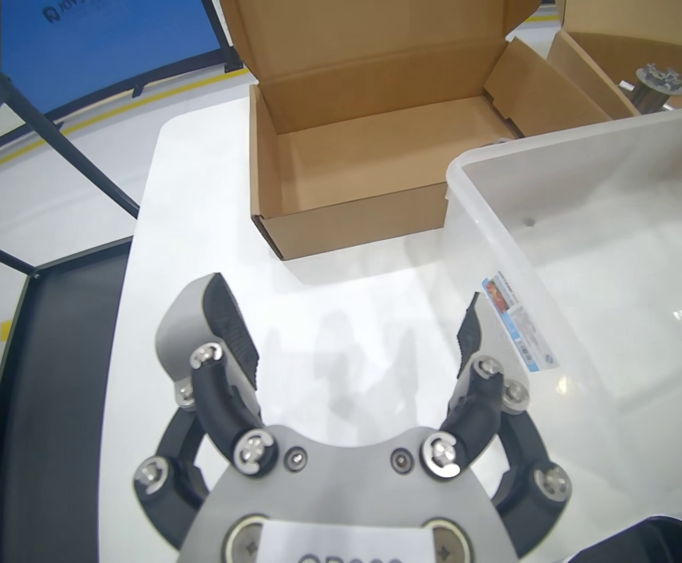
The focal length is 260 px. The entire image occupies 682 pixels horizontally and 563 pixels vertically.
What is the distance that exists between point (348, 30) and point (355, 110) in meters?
0.081

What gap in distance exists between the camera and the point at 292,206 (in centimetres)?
27.9

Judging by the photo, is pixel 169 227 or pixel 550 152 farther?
pixel 169 227

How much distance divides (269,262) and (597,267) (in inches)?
11.84

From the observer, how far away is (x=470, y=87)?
12.73 inches

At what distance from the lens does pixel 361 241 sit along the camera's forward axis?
246 millimetres

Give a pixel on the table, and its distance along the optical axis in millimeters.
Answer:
(213,213), 293 millimeters

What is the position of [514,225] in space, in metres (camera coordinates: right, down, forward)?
(0.171, -0.056, 0.237)

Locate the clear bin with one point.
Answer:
[575,213]

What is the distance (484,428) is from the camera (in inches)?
2.63

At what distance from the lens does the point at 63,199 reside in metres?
1.429

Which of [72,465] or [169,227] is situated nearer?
[169,227]

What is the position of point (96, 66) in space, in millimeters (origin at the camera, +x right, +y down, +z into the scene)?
(-1718, -1556, 1621)

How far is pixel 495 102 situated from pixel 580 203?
17.7 cm

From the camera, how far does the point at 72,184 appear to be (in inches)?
58.16

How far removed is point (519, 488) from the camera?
2.49 inches

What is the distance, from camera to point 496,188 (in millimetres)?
185

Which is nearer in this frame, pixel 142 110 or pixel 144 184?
pixel 144 184

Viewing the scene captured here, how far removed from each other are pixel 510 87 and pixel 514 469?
1.306 feet
